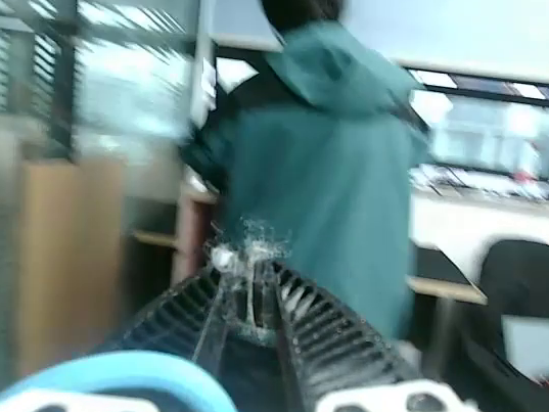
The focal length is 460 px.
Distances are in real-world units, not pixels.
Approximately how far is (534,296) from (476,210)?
0.434m

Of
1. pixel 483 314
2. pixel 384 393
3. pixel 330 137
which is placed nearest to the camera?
pixel 384 393

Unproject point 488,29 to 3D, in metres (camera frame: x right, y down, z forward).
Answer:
(0.796, -0.659, 1.703)

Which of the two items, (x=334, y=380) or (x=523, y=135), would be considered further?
(x=523, y=135)

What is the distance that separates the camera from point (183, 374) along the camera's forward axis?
8.9 centimetres

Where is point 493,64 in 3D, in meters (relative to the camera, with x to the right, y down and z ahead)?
(0.825, -0.533, 1.728)

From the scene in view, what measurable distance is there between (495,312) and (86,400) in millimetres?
1672

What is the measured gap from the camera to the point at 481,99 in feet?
6.020

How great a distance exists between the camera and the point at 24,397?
0.077m

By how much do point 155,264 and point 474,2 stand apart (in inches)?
60.25

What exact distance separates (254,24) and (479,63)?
88.1 centimetres

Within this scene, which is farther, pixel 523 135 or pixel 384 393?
pixel 523 135

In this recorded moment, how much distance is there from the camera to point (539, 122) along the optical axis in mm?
1812

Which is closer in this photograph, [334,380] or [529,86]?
[334,380]

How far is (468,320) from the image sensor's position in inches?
59.50

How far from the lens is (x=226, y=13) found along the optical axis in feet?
5.983

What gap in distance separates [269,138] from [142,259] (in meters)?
0.951

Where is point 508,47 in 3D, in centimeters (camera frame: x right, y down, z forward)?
(87.3, -59.1, 170.7)

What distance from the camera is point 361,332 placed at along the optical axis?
101 millimetres

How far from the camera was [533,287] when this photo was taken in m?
1.544

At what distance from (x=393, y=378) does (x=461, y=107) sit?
196.5 cm

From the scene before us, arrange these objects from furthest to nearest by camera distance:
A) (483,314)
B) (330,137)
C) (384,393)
(483,314), (330,137), (384,393)

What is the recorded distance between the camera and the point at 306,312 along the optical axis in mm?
110
